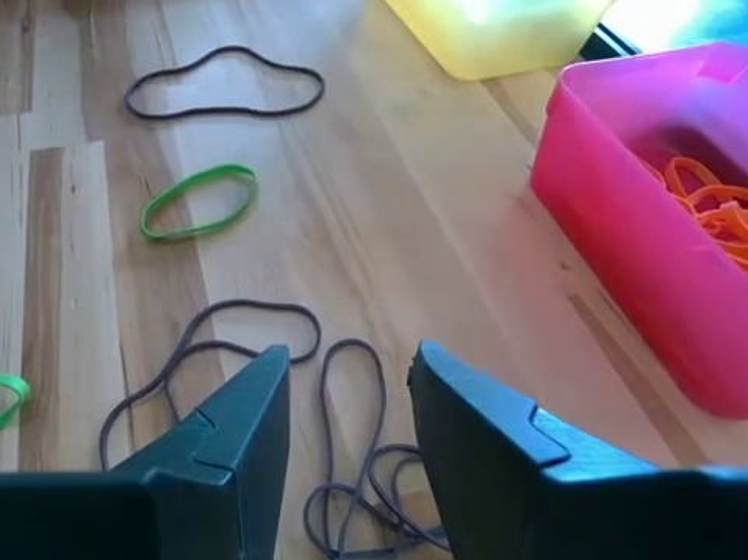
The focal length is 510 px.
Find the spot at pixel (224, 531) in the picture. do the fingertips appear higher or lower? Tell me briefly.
In the picture, the fingertips appear higher than the spot at pixel (224, 531).
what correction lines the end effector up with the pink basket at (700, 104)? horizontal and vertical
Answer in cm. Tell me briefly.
Slide 22.5 centimeters to the right and 4.7 centimeters up.
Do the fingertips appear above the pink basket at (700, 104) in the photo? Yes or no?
No.
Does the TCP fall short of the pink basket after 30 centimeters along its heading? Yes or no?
no
